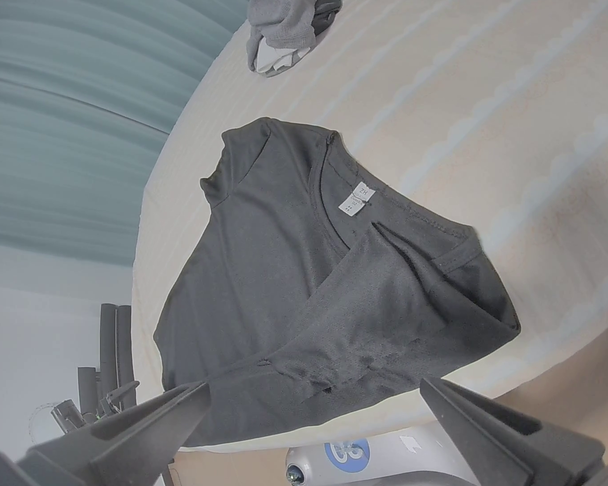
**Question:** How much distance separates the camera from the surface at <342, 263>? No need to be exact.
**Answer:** around 20 centimetres

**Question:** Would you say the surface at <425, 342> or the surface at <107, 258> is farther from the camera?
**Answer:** the surface at <107, 258>

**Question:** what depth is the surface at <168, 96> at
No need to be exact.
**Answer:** around 123 centimetres

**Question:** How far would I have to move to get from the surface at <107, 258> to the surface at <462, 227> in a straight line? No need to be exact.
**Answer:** around 299 centimetres

